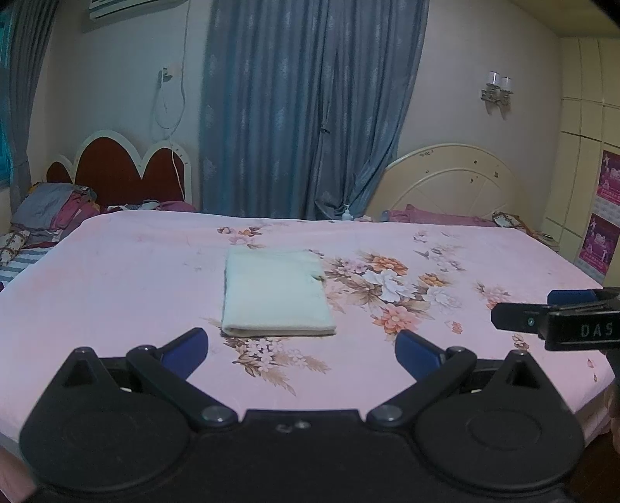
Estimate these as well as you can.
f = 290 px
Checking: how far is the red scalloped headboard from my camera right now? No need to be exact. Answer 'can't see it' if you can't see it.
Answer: It's 6 ft away.
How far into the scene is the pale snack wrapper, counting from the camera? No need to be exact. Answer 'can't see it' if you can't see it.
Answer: can't see it
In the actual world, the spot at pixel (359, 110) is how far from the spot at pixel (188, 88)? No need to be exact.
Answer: Close to 4 ft.
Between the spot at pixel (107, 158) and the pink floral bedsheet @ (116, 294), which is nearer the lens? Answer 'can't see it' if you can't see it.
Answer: The closer one is the pink floral bedsheet @ (116, 294).
